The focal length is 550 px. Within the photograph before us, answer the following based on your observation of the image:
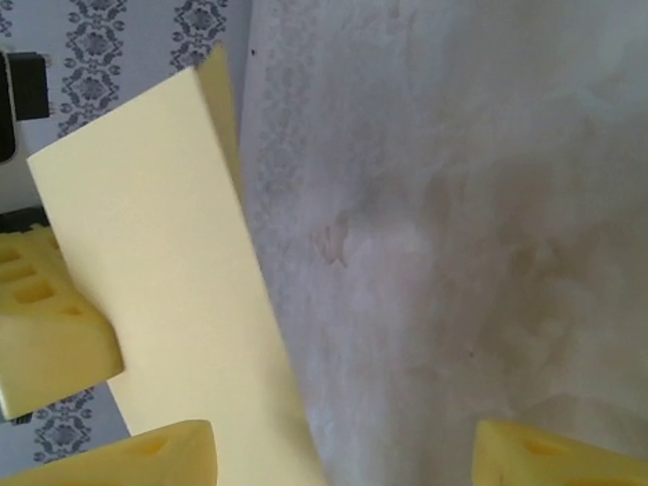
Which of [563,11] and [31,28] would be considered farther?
[31,28]

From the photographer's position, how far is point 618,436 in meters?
0.097

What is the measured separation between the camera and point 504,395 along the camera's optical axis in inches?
5.10

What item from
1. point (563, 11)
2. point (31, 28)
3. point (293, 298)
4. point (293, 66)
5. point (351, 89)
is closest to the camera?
point (563, 11)

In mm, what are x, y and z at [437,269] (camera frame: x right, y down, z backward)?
(35, 8, -168)

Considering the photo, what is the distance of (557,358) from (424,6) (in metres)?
0.136

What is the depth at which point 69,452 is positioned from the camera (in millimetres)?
750

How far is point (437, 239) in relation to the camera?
0.558 feet

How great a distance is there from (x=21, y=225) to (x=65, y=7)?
25.55 inches

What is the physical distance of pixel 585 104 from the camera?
11.2 centimetres

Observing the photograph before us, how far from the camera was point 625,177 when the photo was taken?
10.0cm

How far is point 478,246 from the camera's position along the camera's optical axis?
0.147m

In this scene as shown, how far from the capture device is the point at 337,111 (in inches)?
11.40

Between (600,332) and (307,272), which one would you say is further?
(307,272)

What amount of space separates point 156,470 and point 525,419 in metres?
0.085

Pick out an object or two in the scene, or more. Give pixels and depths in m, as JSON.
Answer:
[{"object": "paper", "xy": [177, 305], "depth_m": 0.117}]

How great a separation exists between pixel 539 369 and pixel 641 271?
3.4 cm

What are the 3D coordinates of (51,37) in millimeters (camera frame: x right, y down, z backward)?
(-349, -263, -703)
